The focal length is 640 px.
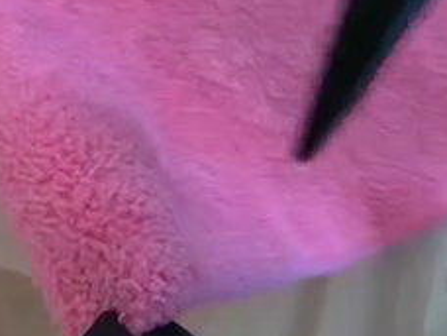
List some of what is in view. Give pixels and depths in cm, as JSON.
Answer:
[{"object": "pink towel", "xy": [112, 297], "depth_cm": 11.2}]

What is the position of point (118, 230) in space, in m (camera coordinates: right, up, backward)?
(-0.021, -0.012, -0.123)

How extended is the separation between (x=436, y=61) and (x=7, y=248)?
18.1 centimetres

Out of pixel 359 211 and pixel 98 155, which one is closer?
pixel 98 155

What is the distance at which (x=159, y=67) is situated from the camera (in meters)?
0.222

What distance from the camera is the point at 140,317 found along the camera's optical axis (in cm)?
10.5

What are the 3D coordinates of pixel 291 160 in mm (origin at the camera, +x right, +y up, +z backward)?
(22, 2, -238)

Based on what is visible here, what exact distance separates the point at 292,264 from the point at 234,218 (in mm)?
28

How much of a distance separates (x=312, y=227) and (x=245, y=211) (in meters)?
0.027

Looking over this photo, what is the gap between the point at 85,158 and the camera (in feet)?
0.448

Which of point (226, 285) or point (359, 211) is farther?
point (359, 211)

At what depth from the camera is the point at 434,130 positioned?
0.887 ft

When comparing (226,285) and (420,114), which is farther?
(420,114)

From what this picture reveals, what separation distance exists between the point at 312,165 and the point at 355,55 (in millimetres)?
101

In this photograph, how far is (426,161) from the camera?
26.6 cm

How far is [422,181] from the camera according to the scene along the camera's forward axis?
0.866 ft

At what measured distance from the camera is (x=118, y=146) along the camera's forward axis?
0.140 metres

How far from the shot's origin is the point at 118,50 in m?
0.215
